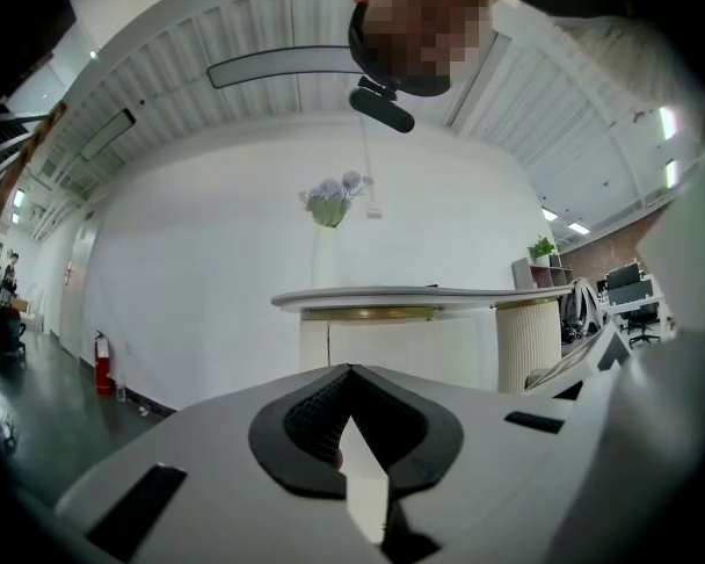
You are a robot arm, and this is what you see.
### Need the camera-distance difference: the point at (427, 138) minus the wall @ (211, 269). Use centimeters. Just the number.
38.3

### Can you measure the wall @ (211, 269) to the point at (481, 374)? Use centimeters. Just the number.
175.4

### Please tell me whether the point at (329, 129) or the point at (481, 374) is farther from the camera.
point at (329, 129)

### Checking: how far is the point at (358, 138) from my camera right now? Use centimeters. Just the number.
117.6

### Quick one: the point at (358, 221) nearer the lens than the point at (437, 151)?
yes

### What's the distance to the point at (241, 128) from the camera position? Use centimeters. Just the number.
114.2

